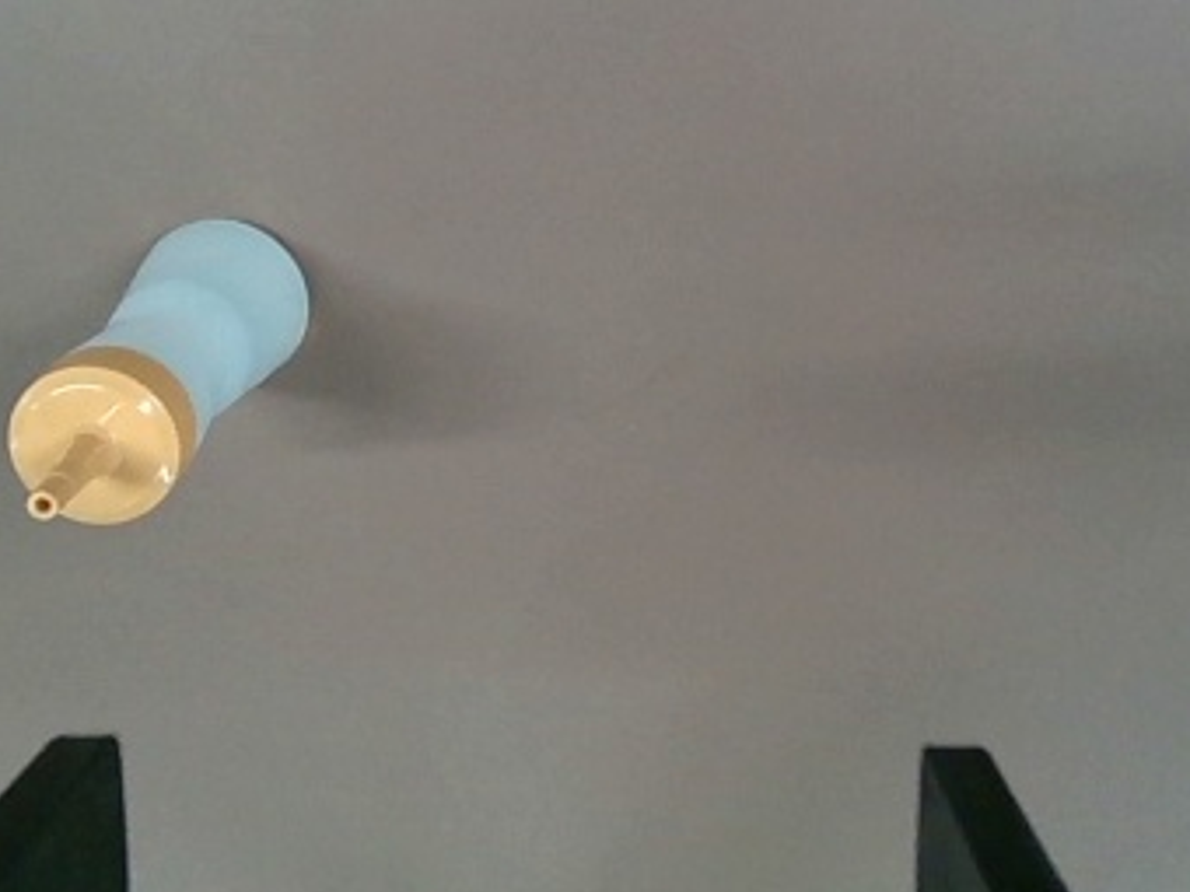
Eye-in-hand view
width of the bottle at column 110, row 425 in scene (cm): 4.6
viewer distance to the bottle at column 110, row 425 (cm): 40.9
